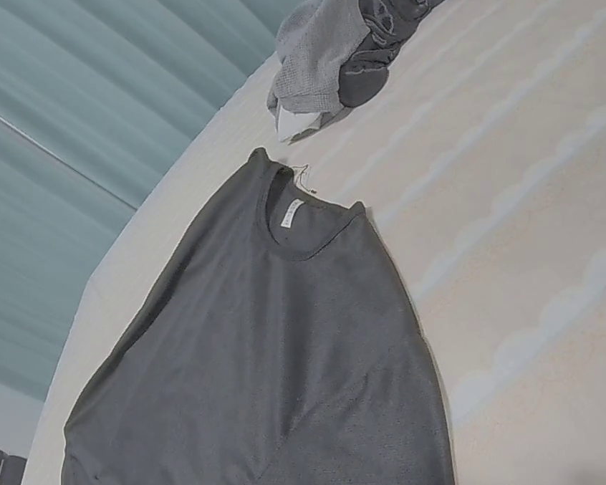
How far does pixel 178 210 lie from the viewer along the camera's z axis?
81.2 cm

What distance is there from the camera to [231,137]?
33.55 inches

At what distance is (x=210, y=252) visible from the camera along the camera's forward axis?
0.478m

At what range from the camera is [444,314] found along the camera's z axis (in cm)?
19.3

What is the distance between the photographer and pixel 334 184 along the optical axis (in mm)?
365

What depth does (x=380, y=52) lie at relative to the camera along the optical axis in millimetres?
455

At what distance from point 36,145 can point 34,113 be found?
140mm

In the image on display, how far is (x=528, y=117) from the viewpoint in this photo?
0.234 metres

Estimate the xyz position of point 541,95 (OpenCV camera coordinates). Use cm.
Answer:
(17.0, -11.3, 23.8)

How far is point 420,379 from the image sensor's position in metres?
0.175

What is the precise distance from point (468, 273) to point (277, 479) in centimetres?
16.7

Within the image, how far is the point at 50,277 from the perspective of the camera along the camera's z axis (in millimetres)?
1748

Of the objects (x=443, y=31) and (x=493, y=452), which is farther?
(x=443, y=31)

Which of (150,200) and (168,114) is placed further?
(168,114)

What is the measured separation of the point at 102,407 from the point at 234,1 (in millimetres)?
1561

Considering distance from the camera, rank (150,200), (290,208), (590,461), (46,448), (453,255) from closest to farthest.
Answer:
(590,461) → (453,255) → (290,208) → (46,448) → (150,200)

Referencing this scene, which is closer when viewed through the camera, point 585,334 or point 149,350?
point 585,334

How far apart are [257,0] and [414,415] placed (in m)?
1.712

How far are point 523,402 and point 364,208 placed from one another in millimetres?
196

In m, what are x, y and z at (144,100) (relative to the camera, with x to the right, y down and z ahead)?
(-0.674, -0.624, 1.527)

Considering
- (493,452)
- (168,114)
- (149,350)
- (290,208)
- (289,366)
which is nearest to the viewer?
(493,452)

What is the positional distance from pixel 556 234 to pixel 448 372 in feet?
0.303

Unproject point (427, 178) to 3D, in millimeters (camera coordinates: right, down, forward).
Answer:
(93, -50, 274)
